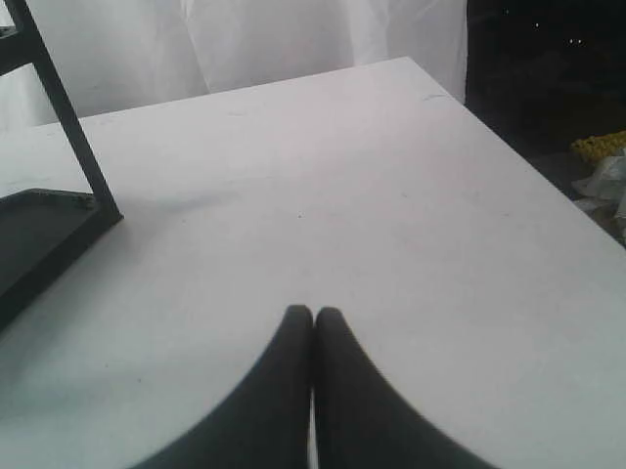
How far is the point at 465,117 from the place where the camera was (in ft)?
1.89

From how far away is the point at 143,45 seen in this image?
28.79 inches

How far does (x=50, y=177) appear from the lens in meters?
0.60

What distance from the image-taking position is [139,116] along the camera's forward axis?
72.5cm

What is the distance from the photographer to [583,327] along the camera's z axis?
318 mm

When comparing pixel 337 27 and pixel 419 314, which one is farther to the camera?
pixel 337 27

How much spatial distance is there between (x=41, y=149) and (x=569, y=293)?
0.66 m

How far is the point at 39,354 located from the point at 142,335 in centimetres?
7.8

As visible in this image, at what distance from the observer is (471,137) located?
1.758 ft

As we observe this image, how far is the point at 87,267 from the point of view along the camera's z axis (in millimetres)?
444

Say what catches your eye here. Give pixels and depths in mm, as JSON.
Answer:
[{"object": "table", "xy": [391, 194], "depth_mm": 469}]

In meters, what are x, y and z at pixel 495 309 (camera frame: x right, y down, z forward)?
(0.128, 0.066, 0.339)

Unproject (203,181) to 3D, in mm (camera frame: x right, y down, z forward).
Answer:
(-121, -38, 542)

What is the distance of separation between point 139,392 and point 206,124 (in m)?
0.42

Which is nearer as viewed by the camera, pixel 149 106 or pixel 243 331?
pixel 243 331

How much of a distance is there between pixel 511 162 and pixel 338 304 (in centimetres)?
24.7

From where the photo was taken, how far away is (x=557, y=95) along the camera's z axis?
2034mm

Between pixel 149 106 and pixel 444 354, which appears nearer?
pixel 444 354
